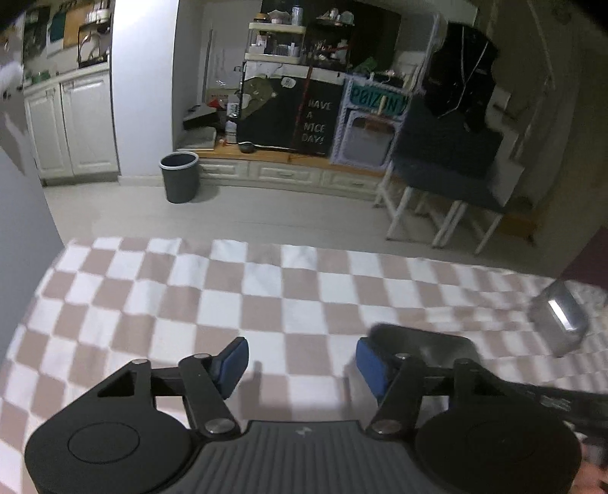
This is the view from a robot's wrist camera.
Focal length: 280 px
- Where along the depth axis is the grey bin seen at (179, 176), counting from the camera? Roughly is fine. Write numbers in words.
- one hundred forty-nine centimetres
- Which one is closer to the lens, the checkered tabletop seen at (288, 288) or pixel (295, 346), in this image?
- pixel (295, 346)
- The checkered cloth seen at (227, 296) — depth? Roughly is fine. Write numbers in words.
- twenty-six centimetres
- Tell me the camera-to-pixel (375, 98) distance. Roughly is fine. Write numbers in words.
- one hundred forty-four centimetres
